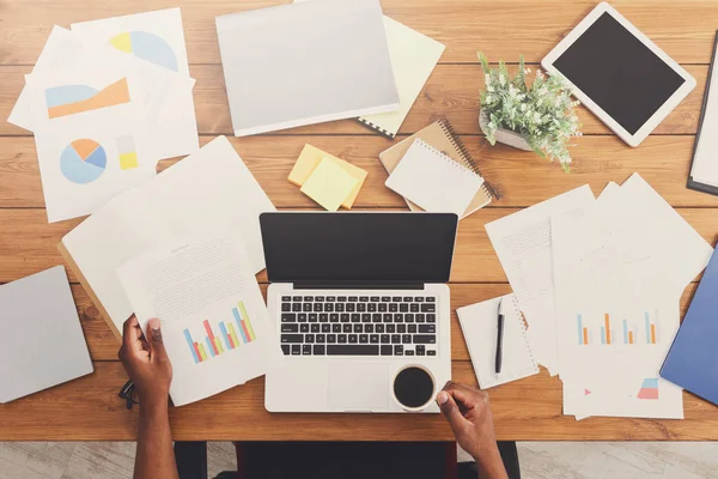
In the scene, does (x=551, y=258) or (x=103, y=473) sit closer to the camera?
(x=551, y=258)

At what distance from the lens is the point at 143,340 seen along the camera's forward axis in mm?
1063

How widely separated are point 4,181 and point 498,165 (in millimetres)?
1020

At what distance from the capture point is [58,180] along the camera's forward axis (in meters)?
1.14

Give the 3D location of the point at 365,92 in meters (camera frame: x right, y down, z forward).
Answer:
(0.01, -0.30, 1.16)

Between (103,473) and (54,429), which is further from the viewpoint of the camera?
(103,473)

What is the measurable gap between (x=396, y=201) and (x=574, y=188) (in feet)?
1.21

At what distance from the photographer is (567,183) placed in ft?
3.78

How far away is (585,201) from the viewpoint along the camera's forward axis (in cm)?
115

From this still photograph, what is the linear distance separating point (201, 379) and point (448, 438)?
48 cm

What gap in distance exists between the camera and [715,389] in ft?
3.53

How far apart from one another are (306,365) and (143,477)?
0.38 metres

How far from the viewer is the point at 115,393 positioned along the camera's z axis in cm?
108

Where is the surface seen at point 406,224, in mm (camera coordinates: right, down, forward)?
(89, -28, 1055)

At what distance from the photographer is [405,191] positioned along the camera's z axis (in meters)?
1.14

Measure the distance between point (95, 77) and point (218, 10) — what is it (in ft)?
0.97

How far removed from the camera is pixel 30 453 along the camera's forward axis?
5.99 feet

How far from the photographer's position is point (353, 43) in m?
1.17

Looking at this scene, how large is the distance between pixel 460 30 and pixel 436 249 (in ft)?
1.62

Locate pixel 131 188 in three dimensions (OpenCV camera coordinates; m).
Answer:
(-0.46, -0.10, 1.14)
